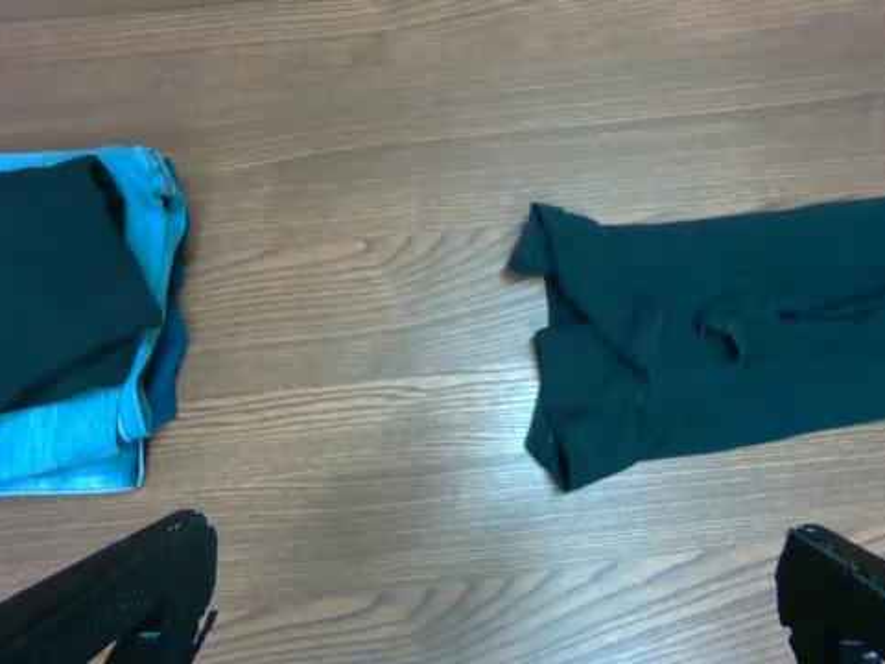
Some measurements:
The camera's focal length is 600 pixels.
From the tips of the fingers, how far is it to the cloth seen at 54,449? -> ~43.7 cm.
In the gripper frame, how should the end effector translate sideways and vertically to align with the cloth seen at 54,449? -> 30.6 cm to the left, 17.7 cm down.
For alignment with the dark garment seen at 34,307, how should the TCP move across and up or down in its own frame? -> 30.0 cm to the left, 8.0 cm down.
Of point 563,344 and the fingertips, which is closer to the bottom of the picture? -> The fingertips.
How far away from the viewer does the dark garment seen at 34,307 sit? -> ~38.0 cm.
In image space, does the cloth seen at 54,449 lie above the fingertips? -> Yes.
